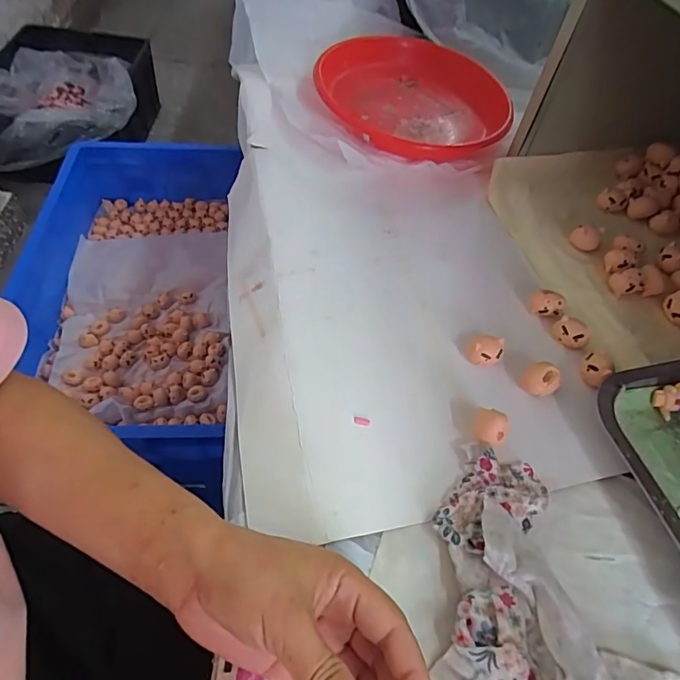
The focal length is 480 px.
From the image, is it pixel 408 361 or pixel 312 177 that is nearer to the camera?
pixel 408 361

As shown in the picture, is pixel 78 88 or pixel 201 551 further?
pixel 78 88

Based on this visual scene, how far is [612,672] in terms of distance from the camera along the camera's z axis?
0.284 meters

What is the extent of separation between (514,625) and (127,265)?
0.893 metres

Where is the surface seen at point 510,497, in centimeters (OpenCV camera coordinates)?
(11.7, 10.7, 32.9)

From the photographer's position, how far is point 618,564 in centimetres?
32.3

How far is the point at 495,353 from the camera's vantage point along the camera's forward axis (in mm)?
397

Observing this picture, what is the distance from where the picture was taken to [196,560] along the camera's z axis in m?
0.248

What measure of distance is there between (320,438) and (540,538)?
0.165 meters

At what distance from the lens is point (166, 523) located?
0.866 feet

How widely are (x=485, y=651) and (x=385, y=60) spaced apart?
634 mm

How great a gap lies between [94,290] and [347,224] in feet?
2.008

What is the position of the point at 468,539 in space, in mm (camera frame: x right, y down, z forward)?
(86, 133, 319)

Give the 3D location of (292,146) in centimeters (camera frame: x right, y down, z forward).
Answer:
(-5.2, -21.4, 53.2)

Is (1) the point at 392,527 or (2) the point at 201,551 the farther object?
(1) the point at 392,527

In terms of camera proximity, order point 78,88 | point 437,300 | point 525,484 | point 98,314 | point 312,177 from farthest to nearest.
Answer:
point 78,88
point 98,314
point 312,177
point 437,300
point 525,484

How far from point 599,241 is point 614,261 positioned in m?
0.026

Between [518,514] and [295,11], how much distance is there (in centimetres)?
65.2

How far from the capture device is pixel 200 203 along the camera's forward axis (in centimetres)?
104.5

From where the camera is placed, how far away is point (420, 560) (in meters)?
0.312

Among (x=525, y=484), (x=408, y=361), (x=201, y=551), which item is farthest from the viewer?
(x=408, y=361)

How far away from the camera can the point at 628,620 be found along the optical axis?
0.304 m

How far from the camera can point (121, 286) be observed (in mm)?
898
